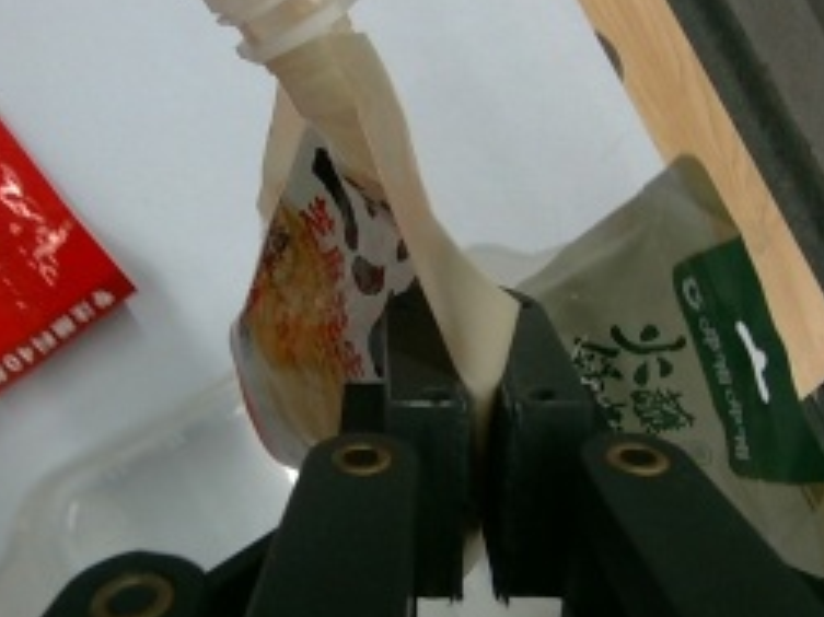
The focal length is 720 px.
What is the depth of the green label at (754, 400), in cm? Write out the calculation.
Physical size: about 7.1 cm
Edges: (698, 257), (786, 480)
Size in pixels = sqrt((786 - 698)^2 + (480 - 257)^2) = 240 px
Distance = focal length * physical size / size in pixels = 720 * 7.1 / 240 = 21.3 cm
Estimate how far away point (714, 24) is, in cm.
131.6
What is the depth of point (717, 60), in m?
1.301
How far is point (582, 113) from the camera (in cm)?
40.3
